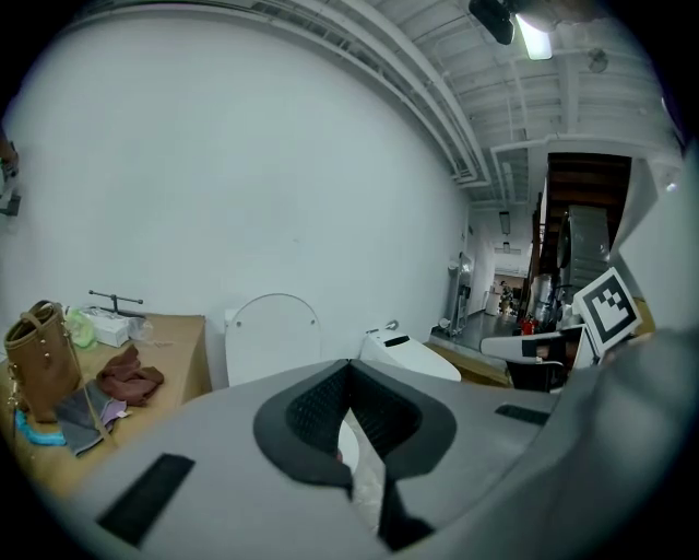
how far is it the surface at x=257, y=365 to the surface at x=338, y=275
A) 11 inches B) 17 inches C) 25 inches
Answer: C)
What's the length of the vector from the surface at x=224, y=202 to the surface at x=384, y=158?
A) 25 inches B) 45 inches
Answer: B)
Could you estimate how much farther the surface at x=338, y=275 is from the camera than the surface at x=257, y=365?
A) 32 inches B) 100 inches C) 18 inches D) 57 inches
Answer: C)
